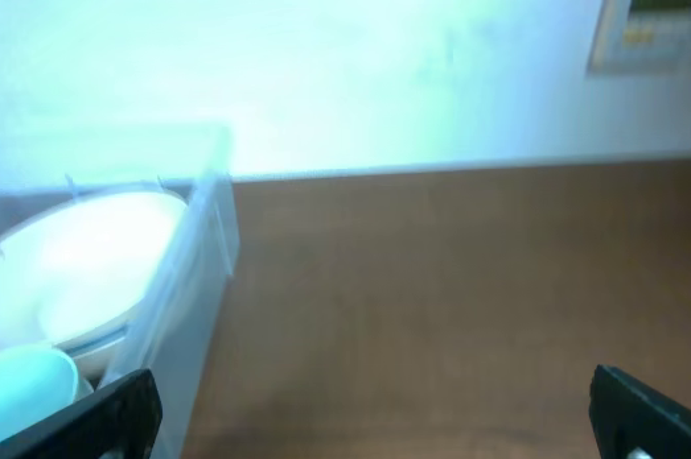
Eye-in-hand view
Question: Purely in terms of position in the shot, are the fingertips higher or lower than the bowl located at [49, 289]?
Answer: Lower.

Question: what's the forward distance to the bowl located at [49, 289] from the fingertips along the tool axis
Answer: About 27.4 cm.

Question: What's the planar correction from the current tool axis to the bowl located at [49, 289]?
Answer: Left by 30.4 cm; down by 14.4 cm.

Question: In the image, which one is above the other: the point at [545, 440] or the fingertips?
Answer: The fingertips.

